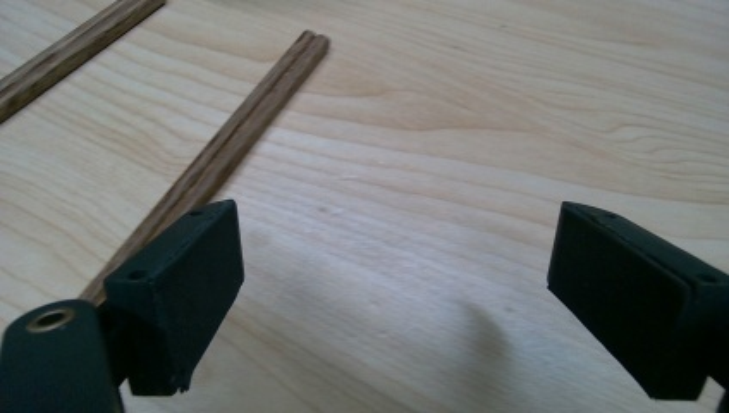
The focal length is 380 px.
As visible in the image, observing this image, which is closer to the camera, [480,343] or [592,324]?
[592,324]

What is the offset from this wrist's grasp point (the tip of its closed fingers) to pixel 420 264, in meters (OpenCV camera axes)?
(0.010, 0.013, 0.012)

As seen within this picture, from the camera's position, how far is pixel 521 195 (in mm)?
142

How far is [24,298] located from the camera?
11.2cm

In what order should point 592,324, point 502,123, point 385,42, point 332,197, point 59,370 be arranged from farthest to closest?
point 385,42 > point 502,123 > point 332,197 > point 592,324 > point 59,370

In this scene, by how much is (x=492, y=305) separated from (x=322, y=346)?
0.179 ft

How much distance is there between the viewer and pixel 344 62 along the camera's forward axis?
176mm

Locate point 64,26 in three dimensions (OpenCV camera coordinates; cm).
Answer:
(-14.5, -8.7, 17.9)

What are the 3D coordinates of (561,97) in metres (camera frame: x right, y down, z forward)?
(0.091, -0.050, 0.172)

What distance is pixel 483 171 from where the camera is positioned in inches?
5.77

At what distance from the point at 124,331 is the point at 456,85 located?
15.8 centimetres

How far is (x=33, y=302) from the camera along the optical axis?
4.38 inches

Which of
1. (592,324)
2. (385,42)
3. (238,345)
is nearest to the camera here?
(592,324)

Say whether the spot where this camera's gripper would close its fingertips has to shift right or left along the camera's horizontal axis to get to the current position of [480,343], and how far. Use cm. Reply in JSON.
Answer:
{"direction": "right", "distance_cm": 2.6}

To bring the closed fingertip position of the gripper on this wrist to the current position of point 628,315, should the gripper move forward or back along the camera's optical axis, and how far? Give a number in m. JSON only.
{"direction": "back", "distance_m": 0.043}

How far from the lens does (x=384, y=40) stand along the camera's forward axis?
0.186 m

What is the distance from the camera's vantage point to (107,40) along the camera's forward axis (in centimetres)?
17.2

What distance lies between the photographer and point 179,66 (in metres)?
0.169

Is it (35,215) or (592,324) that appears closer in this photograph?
(592,324)

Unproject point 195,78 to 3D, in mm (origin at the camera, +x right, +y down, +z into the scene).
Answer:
(-75, -57, 165)

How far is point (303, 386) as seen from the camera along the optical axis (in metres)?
0.103

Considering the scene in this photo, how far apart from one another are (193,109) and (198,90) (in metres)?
0.011

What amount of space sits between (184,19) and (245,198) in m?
0.116

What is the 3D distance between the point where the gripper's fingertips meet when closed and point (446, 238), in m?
0.027

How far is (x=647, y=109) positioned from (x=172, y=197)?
206 millimetres

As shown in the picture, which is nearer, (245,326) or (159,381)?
(159,381)

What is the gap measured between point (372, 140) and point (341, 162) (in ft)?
0.056
